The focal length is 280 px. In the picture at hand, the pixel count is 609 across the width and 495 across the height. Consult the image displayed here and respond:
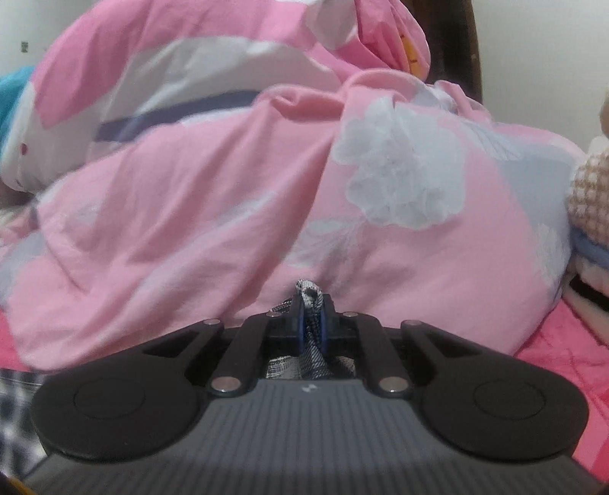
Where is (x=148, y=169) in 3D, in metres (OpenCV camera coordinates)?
(-0.114, -0.050, 0.177)

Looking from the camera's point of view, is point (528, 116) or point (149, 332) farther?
point (528, 116)

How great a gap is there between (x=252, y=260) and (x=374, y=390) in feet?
0.309

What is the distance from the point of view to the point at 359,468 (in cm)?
3.8

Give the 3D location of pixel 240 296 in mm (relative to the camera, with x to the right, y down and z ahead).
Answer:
(-35, 29, 140)

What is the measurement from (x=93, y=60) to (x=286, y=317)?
0.366 metres

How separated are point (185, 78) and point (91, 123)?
152mm

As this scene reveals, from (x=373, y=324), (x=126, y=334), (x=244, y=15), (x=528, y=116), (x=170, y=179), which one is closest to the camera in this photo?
(x=373, y=324)

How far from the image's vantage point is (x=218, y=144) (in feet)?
0.543

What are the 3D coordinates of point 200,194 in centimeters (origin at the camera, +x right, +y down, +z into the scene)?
(-6.4, -2.6, 15.8)

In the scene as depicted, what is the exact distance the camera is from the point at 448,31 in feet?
4.328

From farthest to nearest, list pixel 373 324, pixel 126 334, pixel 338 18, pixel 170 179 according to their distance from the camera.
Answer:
pixel 338 18 > pixel 170 179 > pixel 126 334 > pixel 373 324

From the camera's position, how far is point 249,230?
14.2 centimetres

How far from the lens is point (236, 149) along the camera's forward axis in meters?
0.163

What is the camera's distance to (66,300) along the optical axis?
182 mm

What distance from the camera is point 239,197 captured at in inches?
6.05

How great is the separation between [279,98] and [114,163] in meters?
0.149

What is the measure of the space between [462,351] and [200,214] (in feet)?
0.476

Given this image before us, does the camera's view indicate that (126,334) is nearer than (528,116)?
Yes

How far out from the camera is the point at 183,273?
0.458 ft

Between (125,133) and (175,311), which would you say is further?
(125,133)

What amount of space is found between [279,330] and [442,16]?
2114mm

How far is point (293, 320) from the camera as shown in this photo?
100 mm
